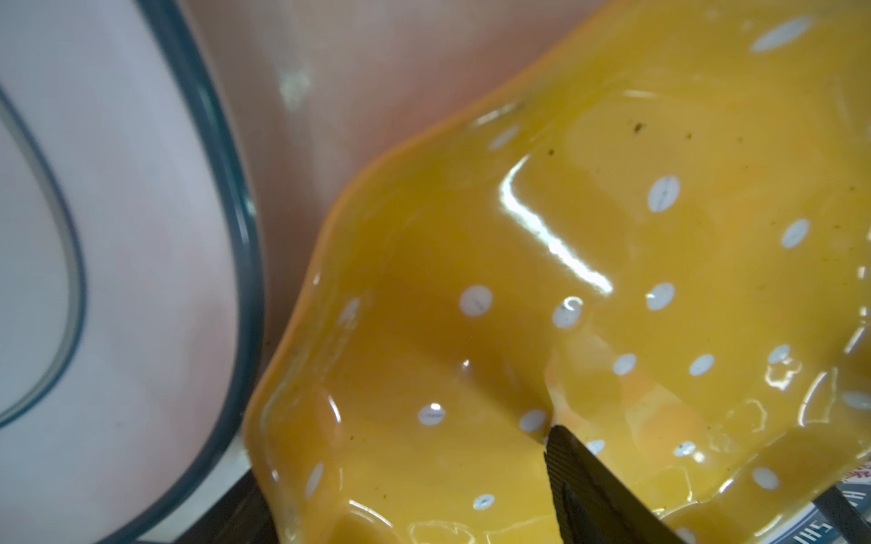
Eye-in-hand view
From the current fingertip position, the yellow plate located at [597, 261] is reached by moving two inches right, two inches up and zero inches forward.
